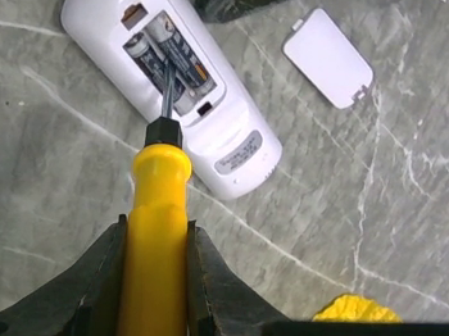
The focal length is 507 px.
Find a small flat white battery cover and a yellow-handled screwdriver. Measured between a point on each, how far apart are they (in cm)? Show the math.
Small flat white battery cover: pixel (328, 55), depth: about 26.0 cm
Yellow-handled screwdriver: pixel (151, 294), depth: about 12.1 cm
Offset in the image plane: about 12.4 cm
Depth offset = 26.0 - 12.1 = 13.9 cm
Straight-line distance = sqrt(offset in the image plane^2 + depth offset^2) = sqrt(12.4^2 + 13.9^2) = 18.6 cm
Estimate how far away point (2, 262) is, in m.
0.254
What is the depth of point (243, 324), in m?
0.080
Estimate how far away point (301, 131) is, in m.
0.290
